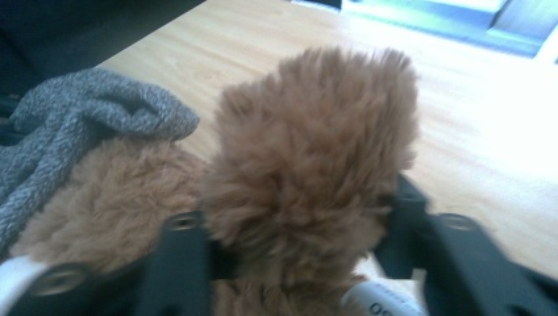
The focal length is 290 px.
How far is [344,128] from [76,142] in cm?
15.3

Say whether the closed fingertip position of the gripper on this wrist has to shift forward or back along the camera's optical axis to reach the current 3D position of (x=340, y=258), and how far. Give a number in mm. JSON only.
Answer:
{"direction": "back", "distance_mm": 37}

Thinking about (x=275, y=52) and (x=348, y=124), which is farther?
(x=275, y=52)

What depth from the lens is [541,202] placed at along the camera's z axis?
8.14 inches

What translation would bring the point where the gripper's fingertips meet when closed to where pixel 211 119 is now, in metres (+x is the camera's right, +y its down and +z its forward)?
(-0.079, -0.047, 0.186)

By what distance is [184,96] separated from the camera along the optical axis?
12.89 inches

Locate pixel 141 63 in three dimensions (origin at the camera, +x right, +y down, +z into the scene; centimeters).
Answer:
(-18.6, -12.7, 38.5)

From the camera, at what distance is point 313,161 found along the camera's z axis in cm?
7.1

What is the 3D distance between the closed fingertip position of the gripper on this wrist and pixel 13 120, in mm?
169

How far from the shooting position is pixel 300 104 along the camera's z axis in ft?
0.247

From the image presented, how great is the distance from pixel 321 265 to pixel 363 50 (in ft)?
1.071

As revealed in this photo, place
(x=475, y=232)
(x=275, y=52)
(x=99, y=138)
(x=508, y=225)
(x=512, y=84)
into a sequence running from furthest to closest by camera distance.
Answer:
(x=275, y=52) > (x=512, y=84) > (x=508, y=225) > (x=99, y=138) > (x=475, y=232)

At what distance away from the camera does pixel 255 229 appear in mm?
72

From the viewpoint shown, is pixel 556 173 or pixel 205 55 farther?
pixel 205 55

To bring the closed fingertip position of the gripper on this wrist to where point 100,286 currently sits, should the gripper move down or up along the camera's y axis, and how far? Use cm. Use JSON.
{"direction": "down", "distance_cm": 1.8}

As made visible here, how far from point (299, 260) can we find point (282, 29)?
0.382m

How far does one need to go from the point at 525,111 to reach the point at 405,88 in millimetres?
267

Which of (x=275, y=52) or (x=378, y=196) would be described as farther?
(x=275, y=52)

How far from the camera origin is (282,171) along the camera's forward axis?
0.071m

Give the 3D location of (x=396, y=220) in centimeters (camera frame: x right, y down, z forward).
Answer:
(3.0, 1.6, 7.2)

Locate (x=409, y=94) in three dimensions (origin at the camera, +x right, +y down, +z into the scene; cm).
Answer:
(3.6, -1.7, 7.7)

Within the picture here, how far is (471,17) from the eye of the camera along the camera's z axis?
4.699ft

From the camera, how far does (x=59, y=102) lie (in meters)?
0.166

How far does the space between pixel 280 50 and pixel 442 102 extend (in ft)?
0.646

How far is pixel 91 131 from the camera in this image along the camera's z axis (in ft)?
0.534

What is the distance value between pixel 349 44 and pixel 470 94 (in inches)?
5.88

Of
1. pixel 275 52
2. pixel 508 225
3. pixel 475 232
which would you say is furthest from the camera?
pixel 275 52
